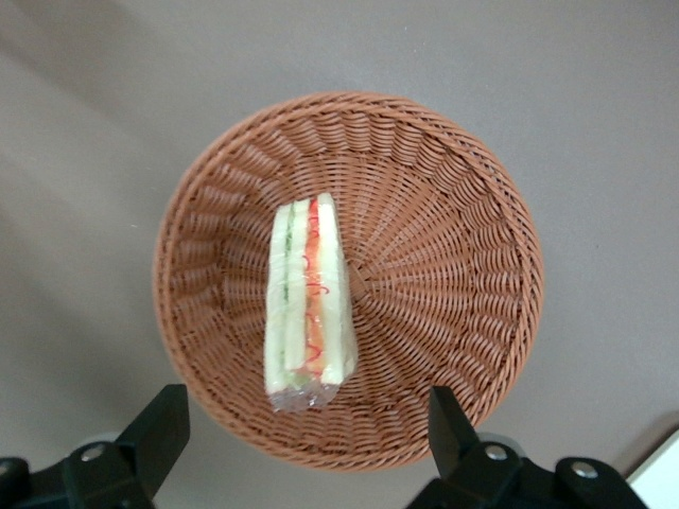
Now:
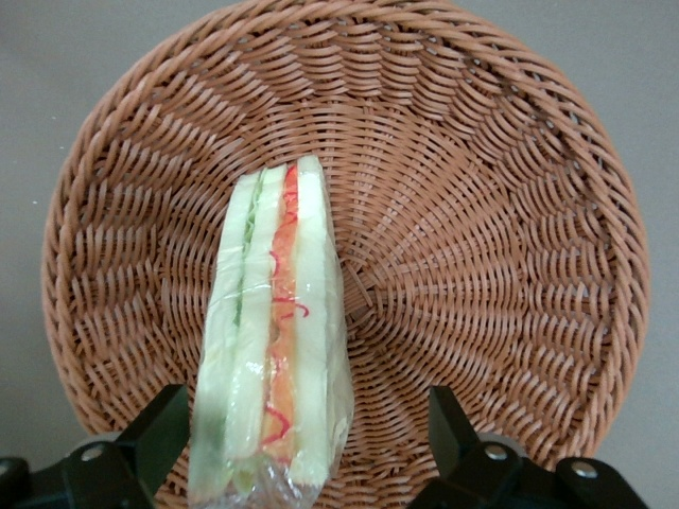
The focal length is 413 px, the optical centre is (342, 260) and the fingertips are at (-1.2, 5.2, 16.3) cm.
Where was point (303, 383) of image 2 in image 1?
[328, 330]
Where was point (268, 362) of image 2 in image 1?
[307, 318]
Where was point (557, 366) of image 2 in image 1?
[493, 327]
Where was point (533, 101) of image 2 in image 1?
[464, 159]
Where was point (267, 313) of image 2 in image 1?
[304, 292]
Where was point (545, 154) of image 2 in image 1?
[476, 189]
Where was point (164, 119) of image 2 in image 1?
[231, 172]
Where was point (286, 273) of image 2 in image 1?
[314, 268]
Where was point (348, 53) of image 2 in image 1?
[348, 128]
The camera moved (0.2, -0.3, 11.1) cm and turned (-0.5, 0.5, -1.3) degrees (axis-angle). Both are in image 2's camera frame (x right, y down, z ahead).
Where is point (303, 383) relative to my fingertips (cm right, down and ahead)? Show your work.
Same point in image 1: (328, 330)
Lens distortion: small
With the camera's turn undone = (328, 330) rotated by (0.5, -0.5, 1.3) degrees = (323, 326)
Shift in y = 326 - 383 = -57 px
Pixels from centre = 326 - 260 = 66 px
Depth = (focal length * move down - pixels from centre * move ahead) / shift = (413 * (-0.3) - 66 * 11.1) / (-57) = (-123.9 - 732.6) / (-57) = -856.5 / (-57) = 15.0 cm
Right of the camera = (x - centre x) * depth / focal length = (303 - 342) * 15.0 / 413 = -1.4 cm
Down from the camera = (y - centre y) * depth / focal length = (383 - 260) * 15.0 / 413 = 4.5 cm
From the fingertips = (right, down, depth) - fingertips = (-1.4, 4.5, 15.0) - (-1.2, 5.2, 16.3) = (-0.2, -0.7, -1.3) cm
Would the fingertips close on that exact spot? yes
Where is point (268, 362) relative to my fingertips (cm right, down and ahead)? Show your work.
Same point in image 1: (307, 318)
Lens distortion: small
With the camera's turn undone = (307, 318) rotated by (0.5, -0.5, 1.3) degrees = (302, 314)
Shift in y = 314 - 362 = -48 px
Pixels from centre = 314 - 260 = 54 px
Depth = (focal length * move down - pixels from centre * move ahead) / shift = (413 * (-0.3) - 54 * 11.1) / (-48) = (-123.9 - 599.4) / (-48) = -723.3 / (-48) = 15.1 cm
Right of the camera = (x - centre x) * depth / focal length = (268 - 342) * 15.1 / 413 = -2.7 cm
Down from the camera = (y - centre y) * depth / focal length = (362 - 260) * 15.1 / 413 = 3.7 cm
From the fingertips = (right, down, depth) - fingertips = (-2.7, 3.7, 15.1) - (-1.2, 5.2, 16.3) = (-1.5, -1.5, -1.2) cm
Would the fingertips close on that exact spot? maybe
